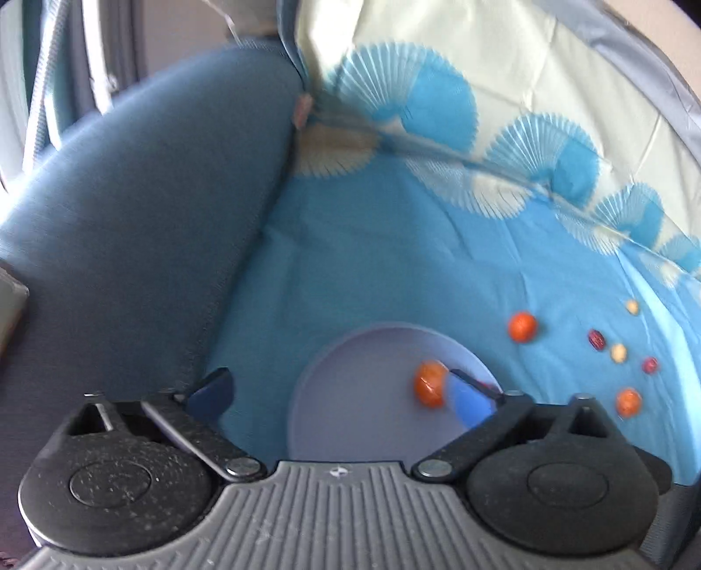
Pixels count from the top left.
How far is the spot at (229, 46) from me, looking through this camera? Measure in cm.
39.2 cm

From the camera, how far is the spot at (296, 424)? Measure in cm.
22.6 cm

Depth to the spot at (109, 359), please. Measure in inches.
5.5 in

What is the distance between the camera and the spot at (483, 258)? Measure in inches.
16.3 in

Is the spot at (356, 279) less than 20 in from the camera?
Yes

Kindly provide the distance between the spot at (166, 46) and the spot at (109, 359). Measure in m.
0.832 m

